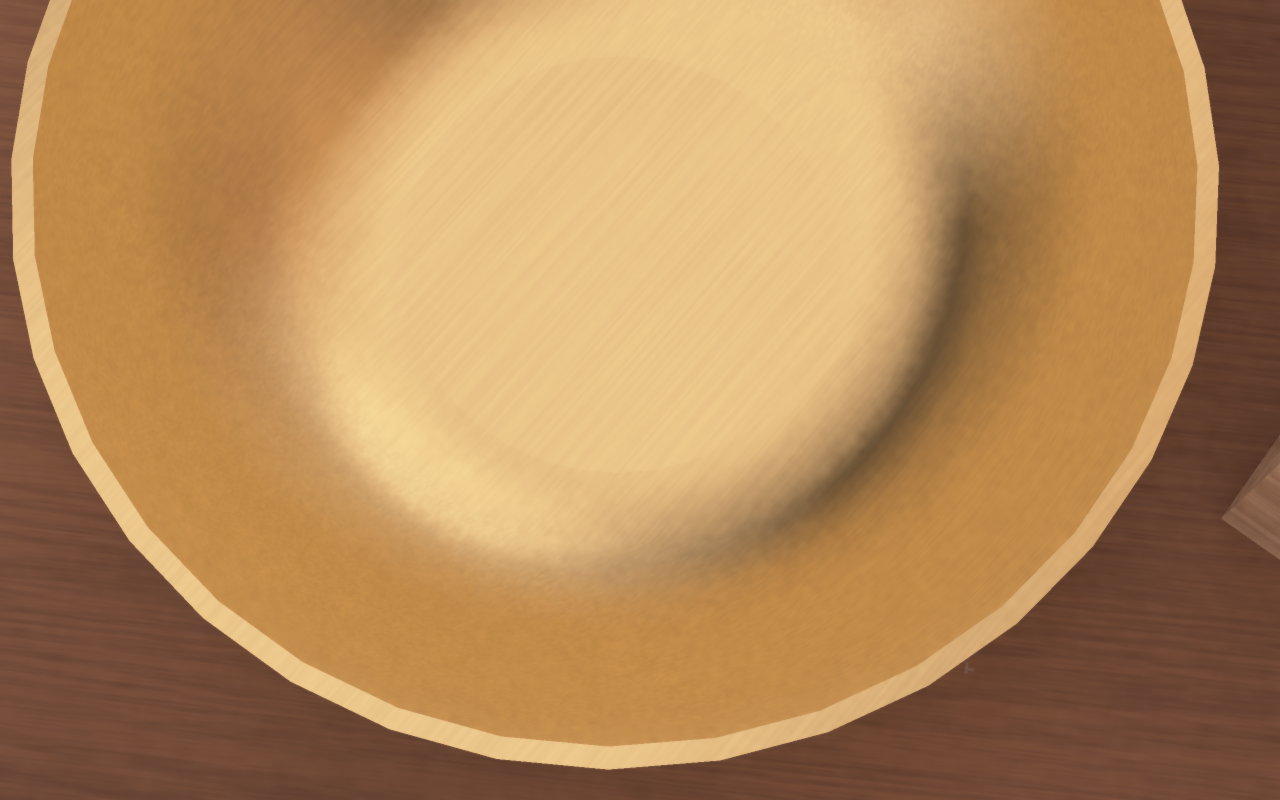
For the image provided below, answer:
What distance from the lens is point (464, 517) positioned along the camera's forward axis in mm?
379

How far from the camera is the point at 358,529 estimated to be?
370 millimetres

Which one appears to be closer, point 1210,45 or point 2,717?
point 2,717

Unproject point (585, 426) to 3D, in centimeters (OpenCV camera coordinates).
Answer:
(-0.8, 0.4, 38.5)

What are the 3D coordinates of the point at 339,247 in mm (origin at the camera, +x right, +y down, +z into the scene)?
(-47, -24, 391)

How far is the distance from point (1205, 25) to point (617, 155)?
0.099 m

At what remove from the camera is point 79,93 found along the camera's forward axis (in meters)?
0.360

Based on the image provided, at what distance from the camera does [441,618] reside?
36.2 cm

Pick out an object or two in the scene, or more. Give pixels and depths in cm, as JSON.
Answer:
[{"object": "bowl", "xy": [614, 337], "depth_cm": 38.9}]

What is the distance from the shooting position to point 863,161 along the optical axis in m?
0.395

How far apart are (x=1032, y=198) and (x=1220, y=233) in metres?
0.037

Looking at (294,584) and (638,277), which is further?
(638,277)

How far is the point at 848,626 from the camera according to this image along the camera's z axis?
355 millimetres

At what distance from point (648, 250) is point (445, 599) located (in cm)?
6.6

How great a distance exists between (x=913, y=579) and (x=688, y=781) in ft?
0.159

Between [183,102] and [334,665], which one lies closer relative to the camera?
[334,665]

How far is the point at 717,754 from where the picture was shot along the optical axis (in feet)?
1.076

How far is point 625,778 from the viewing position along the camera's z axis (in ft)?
1.231
